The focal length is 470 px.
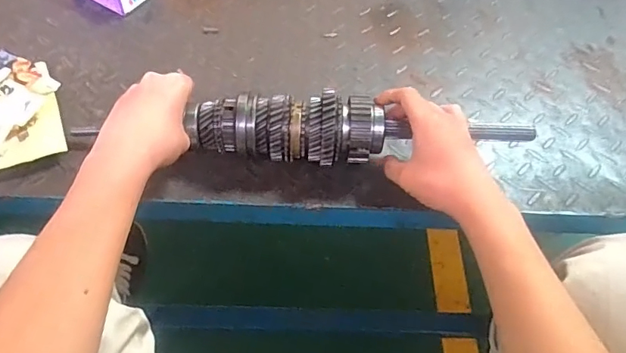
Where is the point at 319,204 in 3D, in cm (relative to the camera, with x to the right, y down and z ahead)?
(0.7, 2.9, 48.0)

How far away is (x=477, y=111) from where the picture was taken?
574 mm

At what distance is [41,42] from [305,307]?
0.620 m

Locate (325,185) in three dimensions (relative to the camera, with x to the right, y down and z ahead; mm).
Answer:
(13, 10, 497)

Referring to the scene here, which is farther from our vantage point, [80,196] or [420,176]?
[420,176]

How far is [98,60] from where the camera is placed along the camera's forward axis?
572 millimetres

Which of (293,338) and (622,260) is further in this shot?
(293,338)

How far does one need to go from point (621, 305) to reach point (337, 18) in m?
0.475

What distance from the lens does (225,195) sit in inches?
19.14

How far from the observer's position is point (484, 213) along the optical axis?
1.293ft

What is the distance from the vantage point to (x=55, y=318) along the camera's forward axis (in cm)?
28.9

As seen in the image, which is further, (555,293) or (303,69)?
(303,69)

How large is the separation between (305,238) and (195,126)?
0.483 meters

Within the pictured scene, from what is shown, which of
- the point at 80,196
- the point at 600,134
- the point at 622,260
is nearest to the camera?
the point at 80,196

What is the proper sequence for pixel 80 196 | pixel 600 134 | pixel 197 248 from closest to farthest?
pixel 80 196
pixel 600 134
pixel 197 248

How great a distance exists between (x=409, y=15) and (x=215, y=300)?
1.948 ft

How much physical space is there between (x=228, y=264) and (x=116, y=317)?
19.64 inches

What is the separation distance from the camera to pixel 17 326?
27.8cm

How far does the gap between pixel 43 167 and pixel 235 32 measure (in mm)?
290

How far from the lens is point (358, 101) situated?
46.6 cm

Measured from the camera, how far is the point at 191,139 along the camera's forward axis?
46.8 centimetres

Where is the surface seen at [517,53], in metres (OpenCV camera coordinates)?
(0.276, -0.167, 0.635)

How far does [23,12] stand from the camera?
616 millimetres
